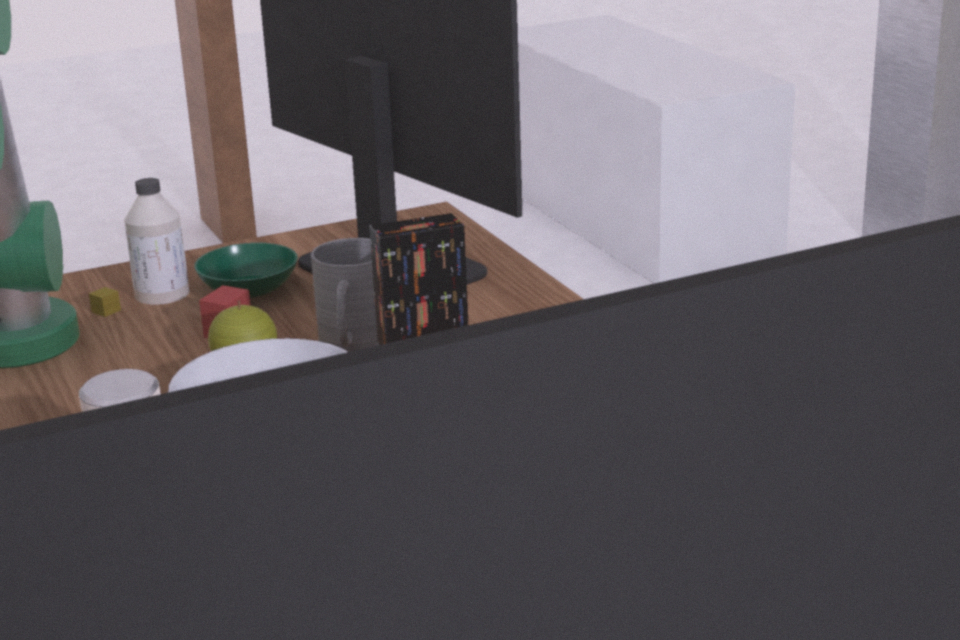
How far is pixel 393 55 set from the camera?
1.768 metres

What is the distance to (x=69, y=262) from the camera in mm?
3698

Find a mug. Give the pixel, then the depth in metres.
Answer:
(345, 293), 1.621 metres

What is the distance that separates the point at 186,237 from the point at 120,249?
17.2 centimetres

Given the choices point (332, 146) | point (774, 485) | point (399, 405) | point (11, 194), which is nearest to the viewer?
point (399, 405)

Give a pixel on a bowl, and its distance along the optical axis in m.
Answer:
(247,267), 1.911 m

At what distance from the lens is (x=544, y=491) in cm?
100.2

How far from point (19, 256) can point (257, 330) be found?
0.284 meters

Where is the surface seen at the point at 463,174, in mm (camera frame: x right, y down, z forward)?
(-19, -171, 1727)

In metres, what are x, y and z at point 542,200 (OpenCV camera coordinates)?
(0.165, -0.316, 3.888)

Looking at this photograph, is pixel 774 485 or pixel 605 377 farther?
pixel 774 485

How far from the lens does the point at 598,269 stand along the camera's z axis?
352.9 centimetres

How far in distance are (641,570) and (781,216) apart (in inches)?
99.75

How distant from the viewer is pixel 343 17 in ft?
5.998

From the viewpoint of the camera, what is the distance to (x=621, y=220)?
3.512 meters

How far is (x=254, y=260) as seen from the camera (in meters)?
1.914

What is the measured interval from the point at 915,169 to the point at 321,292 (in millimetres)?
2142

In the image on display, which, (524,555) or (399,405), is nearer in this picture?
(399,405)

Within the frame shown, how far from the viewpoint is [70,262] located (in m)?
3.697
